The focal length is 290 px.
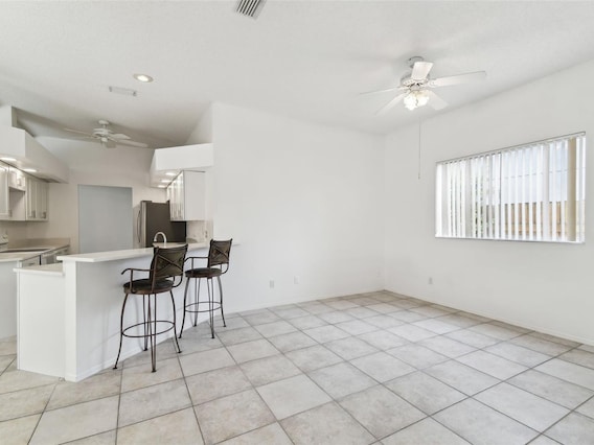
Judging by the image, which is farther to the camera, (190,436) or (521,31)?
(521,31)

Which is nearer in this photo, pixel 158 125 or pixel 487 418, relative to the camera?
pixel 487 418

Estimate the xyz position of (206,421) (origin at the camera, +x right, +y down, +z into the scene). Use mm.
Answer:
(-597, 1328, 1950)

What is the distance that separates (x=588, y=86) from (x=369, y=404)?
3956 millimetres

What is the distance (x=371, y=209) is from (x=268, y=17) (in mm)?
3845

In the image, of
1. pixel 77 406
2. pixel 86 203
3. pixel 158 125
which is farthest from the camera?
pixel 86 203

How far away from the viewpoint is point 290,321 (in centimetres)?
390

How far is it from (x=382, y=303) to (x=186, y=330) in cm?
297

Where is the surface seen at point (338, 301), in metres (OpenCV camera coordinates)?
(0.72, 1.34, 4.87)

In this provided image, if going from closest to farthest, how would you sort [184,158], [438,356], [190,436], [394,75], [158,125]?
[190,436]
[438,356]
[394,75]
[184,158]
[158,125]

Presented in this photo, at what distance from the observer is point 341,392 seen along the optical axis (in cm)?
225

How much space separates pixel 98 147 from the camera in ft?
20.6

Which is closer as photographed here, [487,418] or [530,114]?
[487,418]

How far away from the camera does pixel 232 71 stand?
333 cm

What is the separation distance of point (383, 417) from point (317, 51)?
3233mm

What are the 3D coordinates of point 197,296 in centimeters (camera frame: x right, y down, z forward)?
(-129, 96, 383)

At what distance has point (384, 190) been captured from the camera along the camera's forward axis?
5663 millimetres

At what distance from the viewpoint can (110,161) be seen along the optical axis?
6.35 m

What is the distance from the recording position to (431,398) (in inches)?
84.3

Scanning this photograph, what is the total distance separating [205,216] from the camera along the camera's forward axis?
4547 mm

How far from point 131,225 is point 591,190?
795cm

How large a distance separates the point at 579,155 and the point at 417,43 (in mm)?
2271

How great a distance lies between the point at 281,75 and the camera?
3404 millimetres
